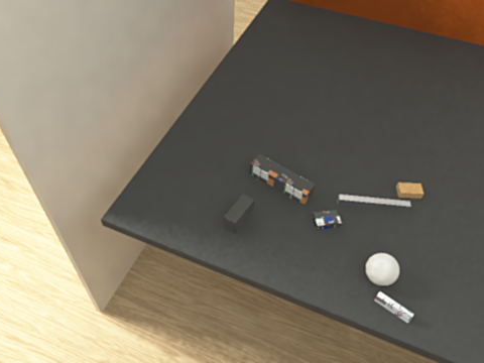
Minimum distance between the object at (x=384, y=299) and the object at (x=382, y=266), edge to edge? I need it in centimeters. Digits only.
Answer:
1.5
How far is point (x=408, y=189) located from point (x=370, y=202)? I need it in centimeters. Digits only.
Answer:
11.3
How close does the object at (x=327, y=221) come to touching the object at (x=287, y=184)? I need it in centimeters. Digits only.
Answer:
3.7
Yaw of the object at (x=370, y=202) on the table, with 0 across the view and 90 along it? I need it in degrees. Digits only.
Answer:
5
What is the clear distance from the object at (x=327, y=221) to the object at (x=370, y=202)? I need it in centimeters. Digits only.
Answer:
3.2
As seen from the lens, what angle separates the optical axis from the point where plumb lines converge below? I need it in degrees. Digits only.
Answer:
40
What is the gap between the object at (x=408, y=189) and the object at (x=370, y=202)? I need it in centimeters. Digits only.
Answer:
2.6
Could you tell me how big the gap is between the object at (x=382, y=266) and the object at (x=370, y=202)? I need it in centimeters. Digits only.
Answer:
15.3
